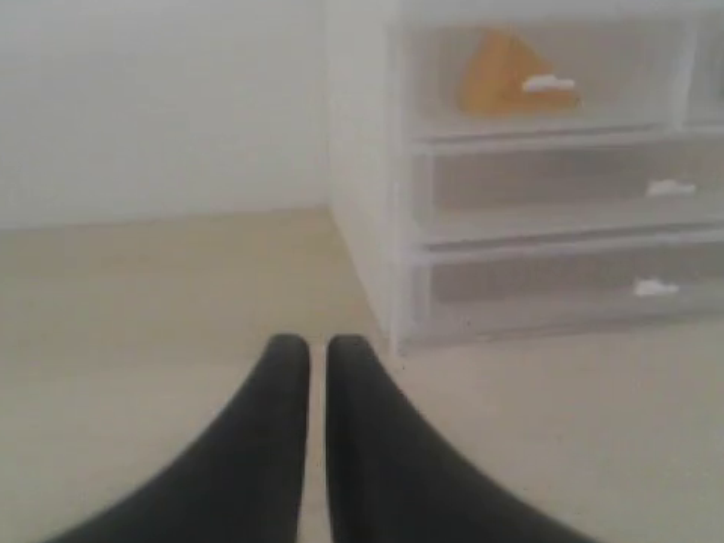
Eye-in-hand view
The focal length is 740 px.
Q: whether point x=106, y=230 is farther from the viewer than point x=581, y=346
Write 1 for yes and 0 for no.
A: 1
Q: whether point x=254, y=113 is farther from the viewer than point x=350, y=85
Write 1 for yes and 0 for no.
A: 1
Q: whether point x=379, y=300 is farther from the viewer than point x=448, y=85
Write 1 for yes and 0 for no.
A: 1
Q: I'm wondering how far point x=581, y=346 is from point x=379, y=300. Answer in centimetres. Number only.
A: 13.3
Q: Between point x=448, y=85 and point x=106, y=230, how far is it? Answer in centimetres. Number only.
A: 35.7
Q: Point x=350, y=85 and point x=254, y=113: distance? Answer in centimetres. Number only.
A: 13.6
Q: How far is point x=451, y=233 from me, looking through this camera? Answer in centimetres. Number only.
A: 46.1
